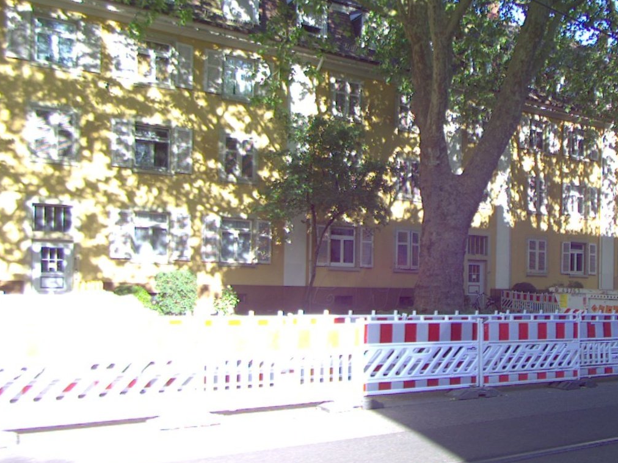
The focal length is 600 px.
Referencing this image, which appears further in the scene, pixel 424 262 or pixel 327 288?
pixel 327 288

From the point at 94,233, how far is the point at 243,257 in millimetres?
5132

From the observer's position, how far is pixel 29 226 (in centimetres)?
1990

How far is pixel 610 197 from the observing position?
31726 mm

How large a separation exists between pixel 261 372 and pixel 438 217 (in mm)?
5435

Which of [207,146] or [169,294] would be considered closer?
[169,294]

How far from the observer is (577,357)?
9564 millimetres

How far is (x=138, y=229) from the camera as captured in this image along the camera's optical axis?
70.8 ft

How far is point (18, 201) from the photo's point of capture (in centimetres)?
1983

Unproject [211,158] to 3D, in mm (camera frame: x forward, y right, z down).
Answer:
(22479, -3454, -2492)

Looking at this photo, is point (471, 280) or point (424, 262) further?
point (471, 280)

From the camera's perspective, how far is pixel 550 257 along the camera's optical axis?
2961 centimetres

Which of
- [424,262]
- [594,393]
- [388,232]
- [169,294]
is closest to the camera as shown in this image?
[594,393]

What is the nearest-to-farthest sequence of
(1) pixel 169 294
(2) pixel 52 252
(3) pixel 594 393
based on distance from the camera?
1. (3) pixel 594 393
2. (1) pixel 169 294
3. (2) pixel 52 252

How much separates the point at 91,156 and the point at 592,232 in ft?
80.7

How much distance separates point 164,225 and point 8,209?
186 inches

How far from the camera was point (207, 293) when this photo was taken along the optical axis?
22.1 metres

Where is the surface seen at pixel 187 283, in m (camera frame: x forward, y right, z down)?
(19.16, -3.77, 1.60)

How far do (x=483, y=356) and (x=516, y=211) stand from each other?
1994cm

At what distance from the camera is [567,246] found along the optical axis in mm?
30264

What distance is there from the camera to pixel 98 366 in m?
8.32

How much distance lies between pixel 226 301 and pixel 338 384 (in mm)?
12688

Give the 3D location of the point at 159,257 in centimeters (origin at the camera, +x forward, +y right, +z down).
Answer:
(2143, -513, 90)
